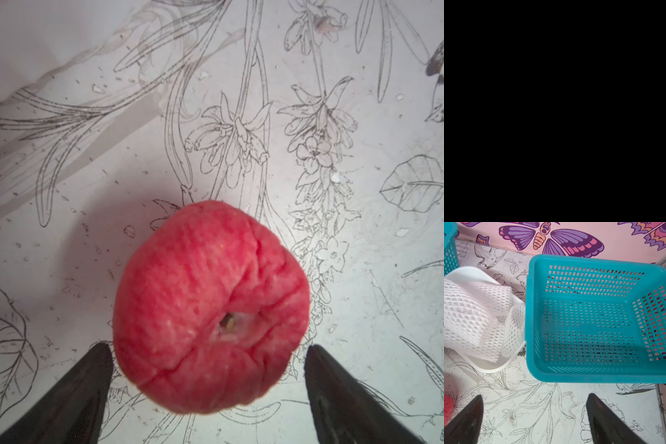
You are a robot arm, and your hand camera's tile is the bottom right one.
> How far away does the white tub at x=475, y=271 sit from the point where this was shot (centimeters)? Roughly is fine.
28
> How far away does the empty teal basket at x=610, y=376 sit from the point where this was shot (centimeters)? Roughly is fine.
22
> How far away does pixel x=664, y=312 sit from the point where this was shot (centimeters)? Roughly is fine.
35
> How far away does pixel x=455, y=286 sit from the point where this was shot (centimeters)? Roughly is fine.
19
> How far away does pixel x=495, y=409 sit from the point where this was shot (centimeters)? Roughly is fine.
25
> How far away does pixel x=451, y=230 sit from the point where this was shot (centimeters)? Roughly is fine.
27
